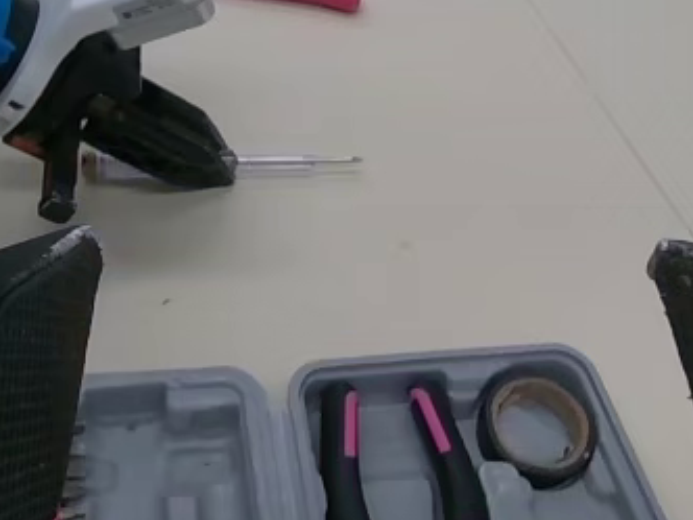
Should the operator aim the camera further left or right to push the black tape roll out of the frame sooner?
left
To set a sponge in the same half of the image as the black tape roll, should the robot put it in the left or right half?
right
